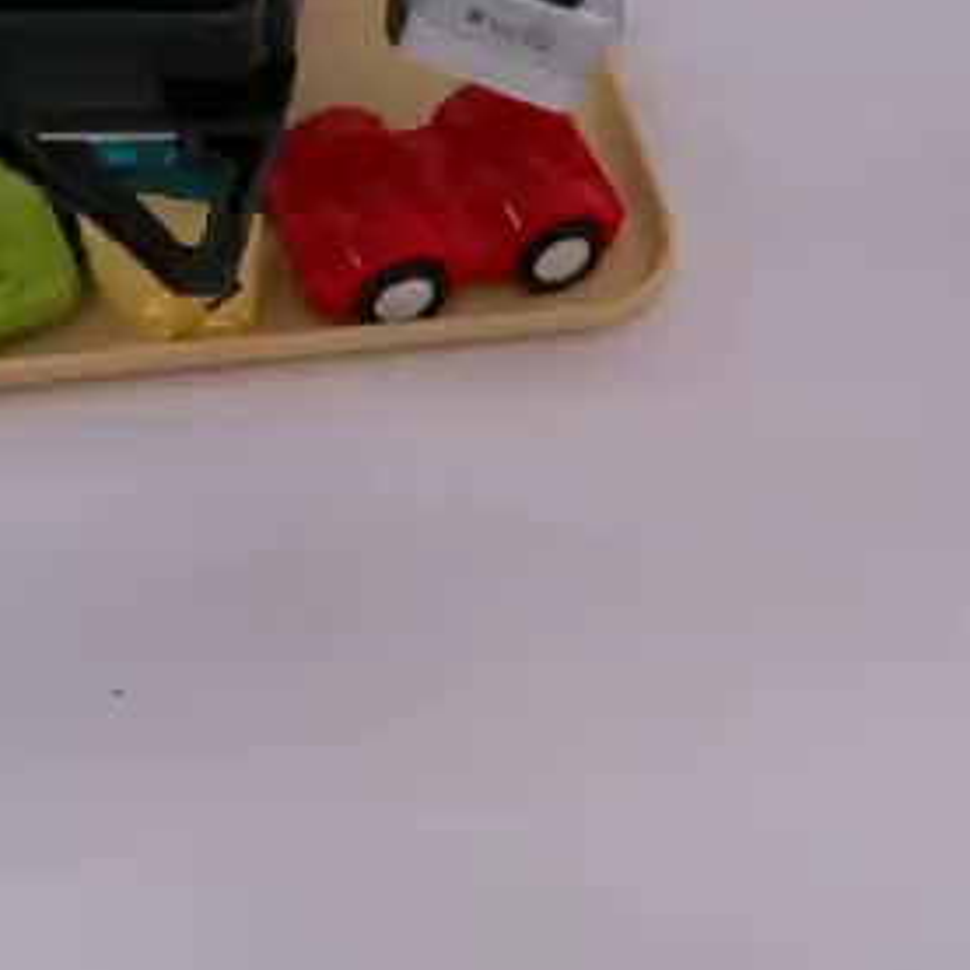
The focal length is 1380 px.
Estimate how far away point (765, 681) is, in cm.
35.0
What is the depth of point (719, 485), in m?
0.378
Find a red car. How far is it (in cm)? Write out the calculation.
Location: (393, 218)
Edge pixels: (277, 233), (600, 170)
Span in pixels = √((600 - 277)² + (233 - 170)²) = 329 px
Real span ≈ 9.2 cm
Depth = focal length × real span / span in pixels = 1380 × 9.2 / 329 = 38.6 cm
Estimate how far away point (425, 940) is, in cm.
30.6
